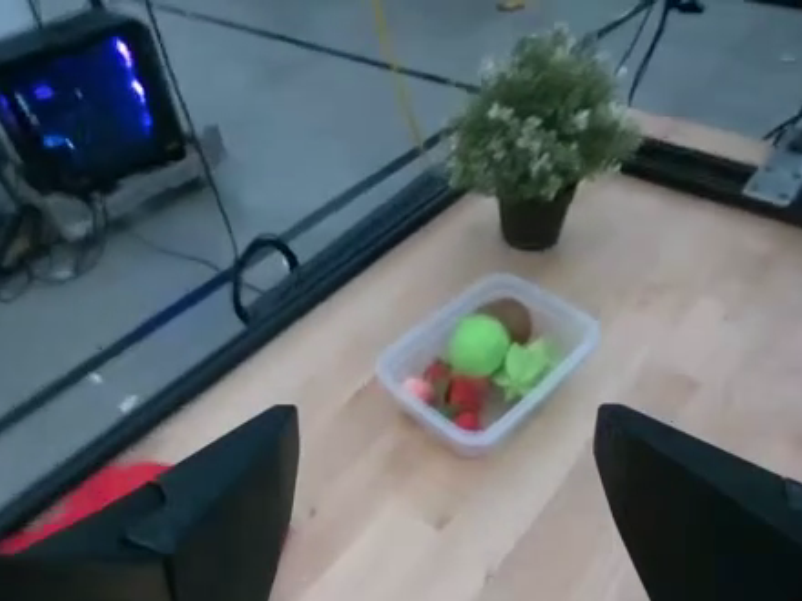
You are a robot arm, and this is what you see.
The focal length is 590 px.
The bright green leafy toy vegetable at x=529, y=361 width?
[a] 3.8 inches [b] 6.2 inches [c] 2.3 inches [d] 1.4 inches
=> d
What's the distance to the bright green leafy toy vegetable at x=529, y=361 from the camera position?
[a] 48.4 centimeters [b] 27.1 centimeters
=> a
